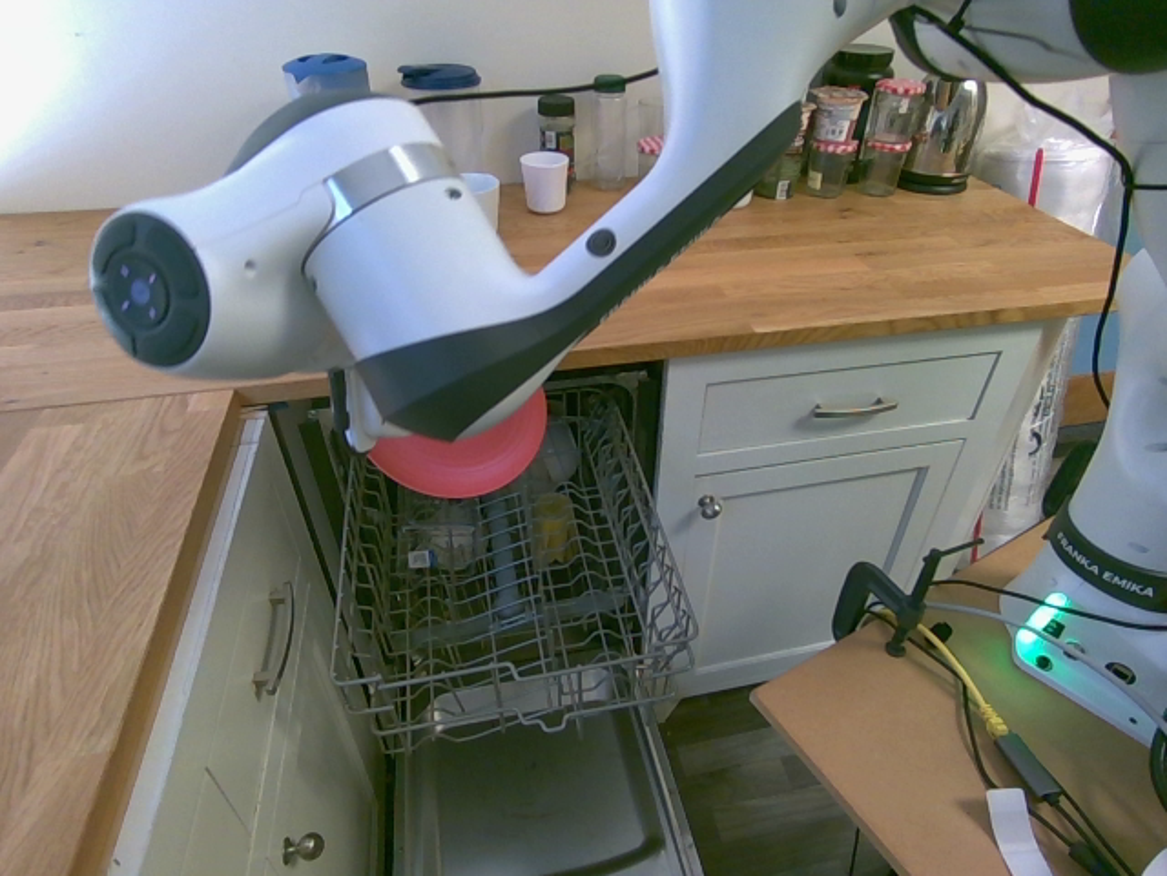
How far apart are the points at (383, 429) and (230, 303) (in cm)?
20.6
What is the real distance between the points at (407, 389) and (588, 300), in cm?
9.7
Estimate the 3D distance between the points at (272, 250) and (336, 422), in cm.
18.2
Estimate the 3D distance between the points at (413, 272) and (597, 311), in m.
0.089
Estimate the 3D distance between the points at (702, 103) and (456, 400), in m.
0.176
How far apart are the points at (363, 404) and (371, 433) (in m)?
0.024
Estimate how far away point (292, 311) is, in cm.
36.7
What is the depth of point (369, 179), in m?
0.335
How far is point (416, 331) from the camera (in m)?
0.338
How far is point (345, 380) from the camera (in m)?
0.493
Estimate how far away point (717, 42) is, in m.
0.315
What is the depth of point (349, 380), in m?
0.502
